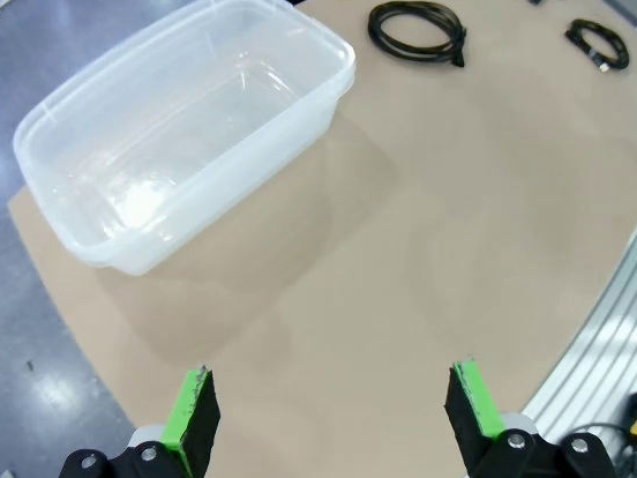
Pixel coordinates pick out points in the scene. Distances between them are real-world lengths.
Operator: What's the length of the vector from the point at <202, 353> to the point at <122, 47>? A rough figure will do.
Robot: roughly 34 centimeters
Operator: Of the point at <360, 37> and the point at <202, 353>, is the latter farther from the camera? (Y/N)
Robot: N
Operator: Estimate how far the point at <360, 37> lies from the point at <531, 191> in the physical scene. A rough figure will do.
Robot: Looks like 32 centimeters.
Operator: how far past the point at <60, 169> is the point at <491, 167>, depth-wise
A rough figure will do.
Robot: It's 7 centimeters deeper.
